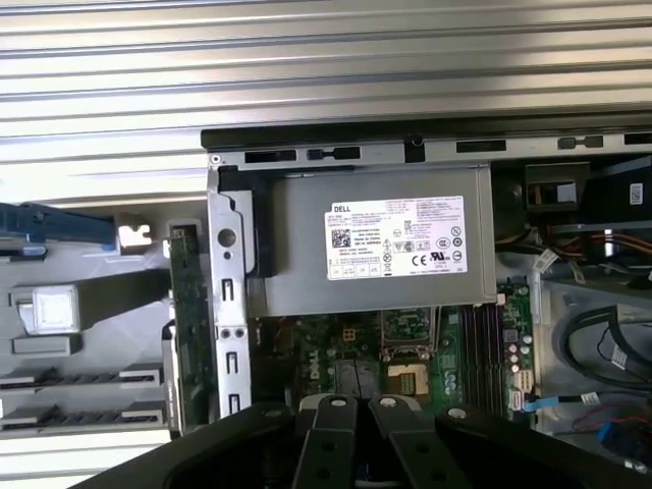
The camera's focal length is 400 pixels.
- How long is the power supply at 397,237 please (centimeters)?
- ~12cm
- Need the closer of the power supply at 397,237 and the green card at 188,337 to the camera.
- The power supply
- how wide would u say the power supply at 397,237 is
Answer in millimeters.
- ~76mm
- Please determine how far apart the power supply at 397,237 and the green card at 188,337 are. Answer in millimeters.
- ~190mm
